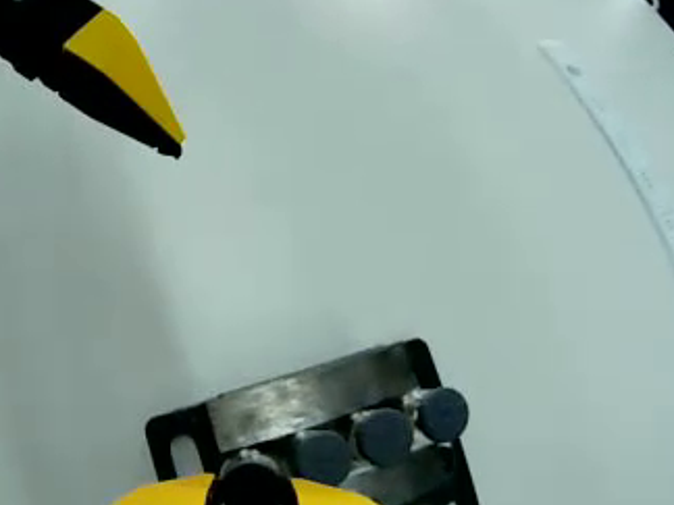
**What is the depth value of point column 217, row 221 (centimeters)? Answer in a sentence.**
In camera coordinates, point column 217, row 221 has a depth of 21.6 centimetres.

**I want to know how far point column 175, row 383 is from the camera. Report lengths in centimeters. Answer in a sentence.**
From the viewpoint of this photo, point column 175, row 383 is 17.9 centimetres away.

**Depth estimate for point column 113, row 281, please. Report lengths in centimeters. Answer in a sentence.**
The range from the camera to point column 113, row 281 is 19.0 centimetres.

**Find the depth of point column 221, row 275. Report lengths in centimeters. Answer in a sentence.**
Measured from the camera, point column 221, row 275 is 20.5 centimetres away.

**distance camera point column 194, row 179
Report lengths in centimeters. Answer in a sentence.**
The camera depth at point column 194, row 179 is 22.3 centimetres.

**Order point column 369, row 325 and point column 593, row 92 by distance to the camera: which is closest? Answer in a sentence.**
Checking point column 369, row 325 against point column 593, row 92, the one with less depth is point column 369, row 325.

